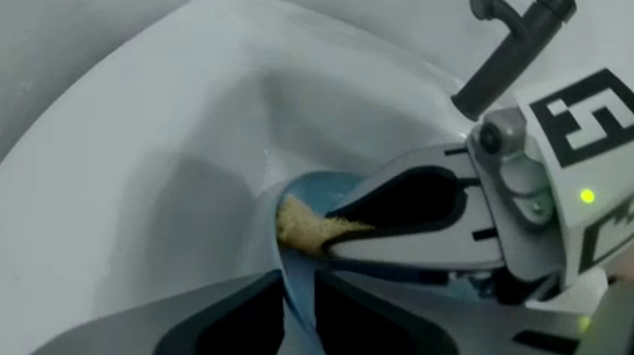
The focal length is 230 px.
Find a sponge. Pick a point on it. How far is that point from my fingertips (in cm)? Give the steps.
Where the fingertips would meet: at (305, 267), depth ≈ 11.0 cm
Sponge: at (303, 229), depth ≈ 14.6 cm
Forward = object depth − fingertip depth = 14.6 − 11.0 = 3.6 cm
Right of the fingertips ≈ 0.1 cm
Down from the fingertips ≈ -1.0 cm
Distance = √(forward² + right² + down²) = √(3.6² + 0.1² + (-1.0)²) = 3.7 cm
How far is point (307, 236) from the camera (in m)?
0.144
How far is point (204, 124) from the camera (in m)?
0.141
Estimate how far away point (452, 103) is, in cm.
24.4
